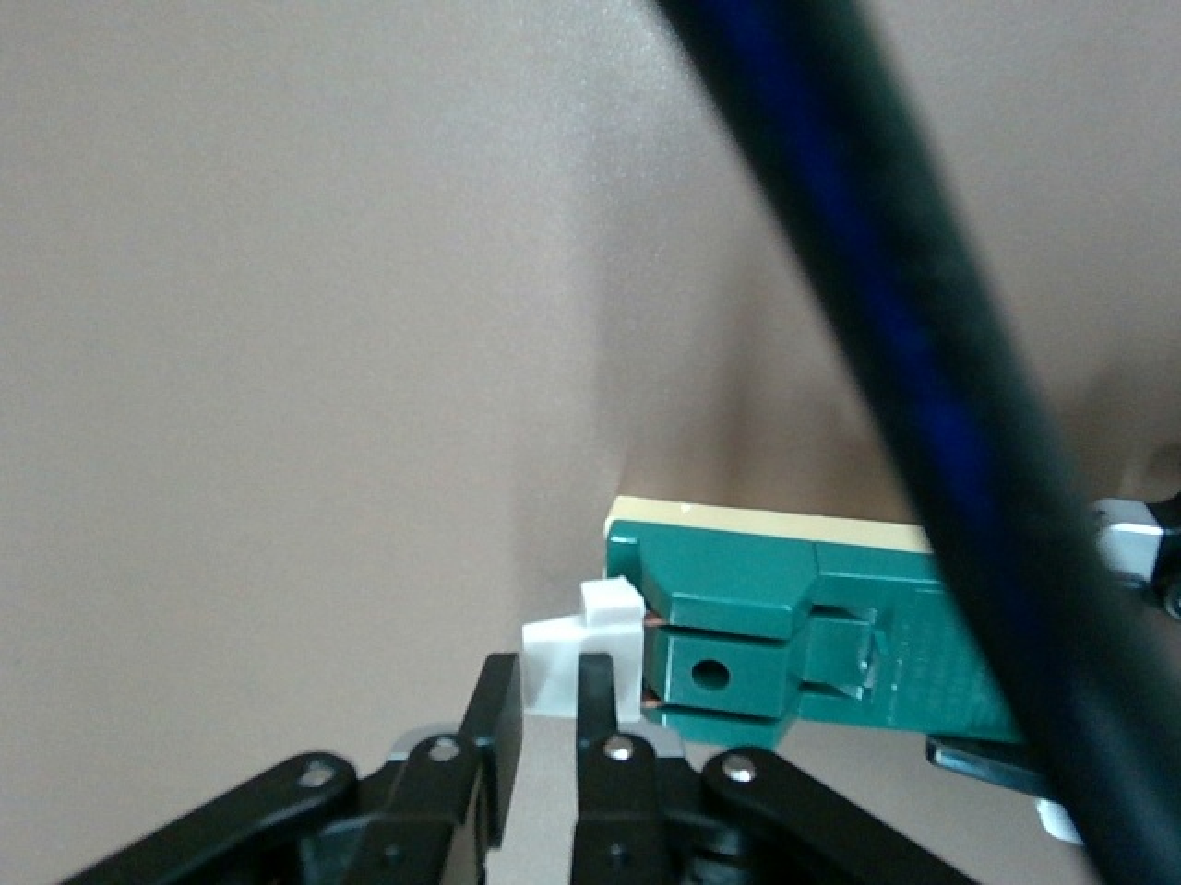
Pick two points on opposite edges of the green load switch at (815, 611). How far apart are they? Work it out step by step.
Physical size ≈ 4.9 cm
Edges: (805, 718), (824, 518)
Size in the image = sqrt((824 - 805)^2 + (718 - 518)^2) = 201 px
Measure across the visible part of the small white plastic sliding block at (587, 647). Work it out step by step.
Physical size ≈ 2.7 cm
Edges: (522, 644), (642, 651)
Size in the image = sqrt((642 - 522)^2 + (651 - 644)^2) = 120 px
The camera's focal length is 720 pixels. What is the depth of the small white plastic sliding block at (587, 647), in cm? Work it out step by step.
Distance = focal length * physical size / size in the image = 720 * 2.7 / 120 = 16.2 cm
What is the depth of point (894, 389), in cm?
16.7
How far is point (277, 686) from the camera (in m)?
0.247
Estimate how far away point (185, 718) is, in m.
0.261
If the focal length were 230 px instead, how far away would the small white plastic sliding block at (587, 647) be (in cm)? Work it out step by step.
Distance = focal length * physical size / size in the image = 230 * 2.7 / 120 = 5.2 cm
